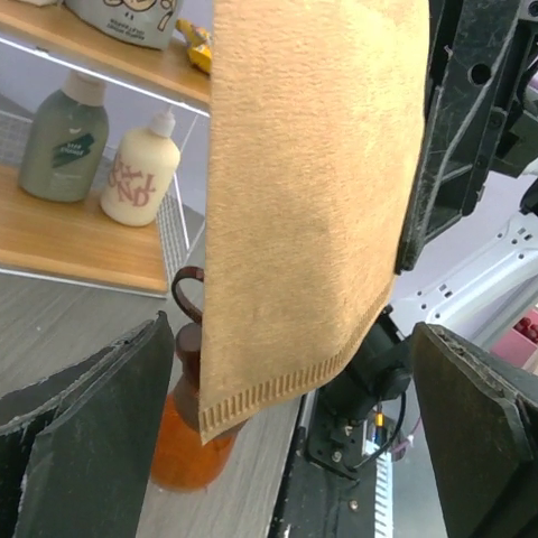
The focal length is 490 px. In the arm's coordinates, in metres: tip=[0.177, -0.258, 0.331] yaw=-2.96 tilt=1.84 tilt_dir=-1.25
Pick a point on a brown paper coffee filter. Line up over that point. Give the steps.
Brown paper coffee filter: at (288, 319)
Going straight down, the gripper lands at: (293, 329)
Gap right in the image ≈ -0.012 m
Gap up in the image ≈ -0.024 m (as if seen from straight overhead; perspective puts the point's pixel above the landing spot)
Image right, in the arm's axes = (cos(yaw), sin(yaw)) = (cos(-2.96), sin(-2.96)) = (-0.984, -0.181)
Image up, in the arm's axes = (-sin(yaw), cos(yaw)) = (0.181, -0.984)
Move = gap right × image right + gap up × image up = -0.012 × (-0.984, -0.181) + (-0.024) × (0.181, -0.984) = (0.007, 0.026) m
New position = tip + move = (0.177, -0.258) + (0.007, 0.026) = (0.184, -0.232) m
Length of the move = √(0.007² + 0.026²) = 0.027 m
Already lined up (within 0.02 m)? 0.027 ≥ 0.02, so no
